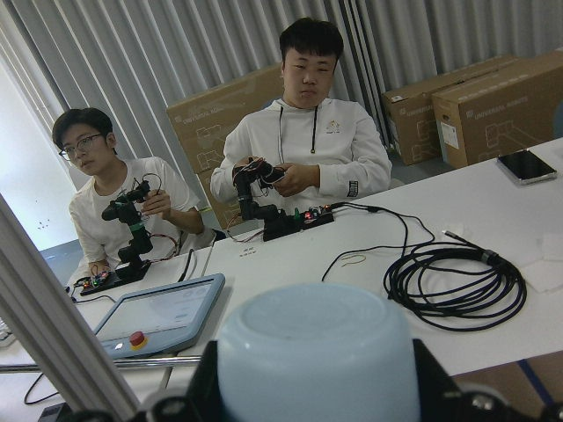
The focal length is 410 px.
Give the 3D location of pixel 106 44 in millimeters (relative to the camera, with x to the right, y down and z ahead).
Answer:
(-1319, -1241, 3036)

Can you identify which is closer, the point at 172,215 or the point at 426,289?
the point at 426,289

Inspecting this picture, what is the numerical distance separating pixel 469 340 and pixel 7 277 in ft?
1.966

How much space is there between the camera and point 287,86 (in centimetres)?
139.1

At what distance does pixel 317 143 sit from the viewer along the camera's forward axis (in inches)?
54.36

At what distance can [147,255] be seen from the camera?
49.12 inches

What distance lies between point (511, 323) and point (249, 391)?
0.626 m

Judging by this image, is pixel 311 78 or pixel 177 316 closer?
pixel 177 316

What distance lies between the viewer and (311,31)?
127.6 cm

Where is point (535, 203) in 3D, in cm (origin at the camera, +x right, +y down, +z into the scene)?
(52.4, -1.6, 85.0)

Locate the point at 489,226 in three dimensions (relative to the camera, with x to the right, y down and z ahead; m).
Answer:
(0.420, 0.031, 0.833)

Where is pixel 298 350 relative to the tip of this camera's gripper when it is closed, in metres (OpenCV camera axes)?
(-0.008, -0.023, -0.058)

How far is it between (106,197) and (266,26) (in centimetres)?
205.5

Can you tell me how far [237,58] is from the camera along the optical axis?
304.8 centimetres

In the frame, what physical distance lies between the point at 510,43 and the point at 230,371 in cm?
360.7

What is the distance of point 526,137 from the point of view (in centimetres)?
246.6

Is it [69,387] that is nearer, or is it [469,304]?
[69,387]

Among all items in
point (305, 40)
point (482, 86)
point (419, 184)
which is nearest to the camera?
point (419, 184)

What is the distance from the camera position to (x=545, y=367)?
45.4 centimetres

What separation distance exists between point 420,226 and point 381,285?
8.16 inches

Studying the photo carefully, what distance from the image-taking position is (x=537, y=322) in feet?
1.963

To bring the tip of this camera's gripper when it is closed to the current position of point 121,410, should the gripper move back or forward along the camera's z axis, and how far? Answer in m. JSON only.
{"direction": "forward", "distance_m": 0.316}

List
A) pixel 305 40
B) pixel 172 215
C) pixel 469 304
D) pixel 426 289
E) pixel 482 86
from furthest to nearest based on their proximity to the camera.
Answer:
pixel 482 86 → pixel 172 215 → pixel 305 40 → pixel 426 289 → pixel 469 304

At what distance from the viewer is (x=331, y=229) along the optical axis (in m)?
1.041

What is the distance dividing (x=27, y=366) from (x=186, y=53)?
2.694m

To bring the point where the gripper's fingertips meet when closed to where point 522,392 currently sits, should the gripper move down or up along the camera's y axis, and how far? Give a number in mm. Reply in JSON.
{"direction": "down", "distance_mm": 138}

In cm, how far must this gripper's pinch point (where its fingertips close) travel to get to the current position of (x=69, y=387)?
41.7
